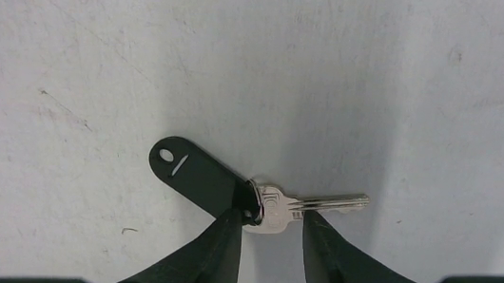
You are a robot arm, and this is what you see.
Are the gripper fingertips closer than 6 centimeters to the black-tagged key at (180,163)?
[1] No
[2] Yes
2
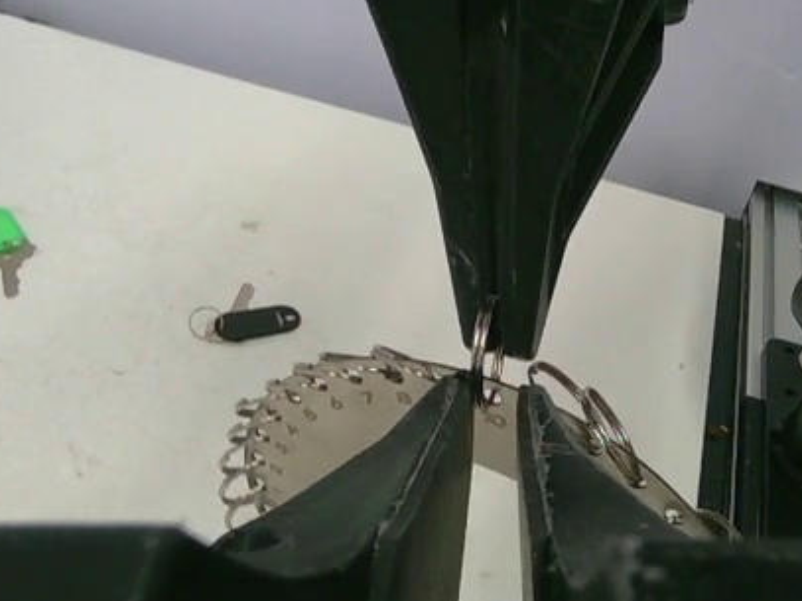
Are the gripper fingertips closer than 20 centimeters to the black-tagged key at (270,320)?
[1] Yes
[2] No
2
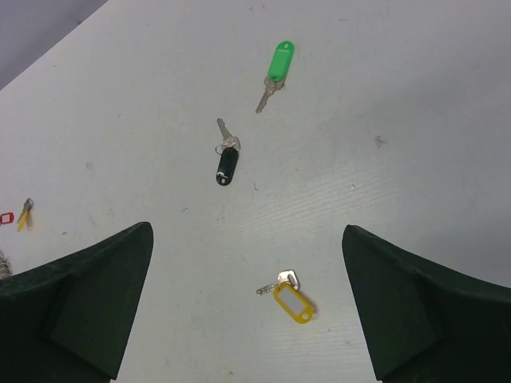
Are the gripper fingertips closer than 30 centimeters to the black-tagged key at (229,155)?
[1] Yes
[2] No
1
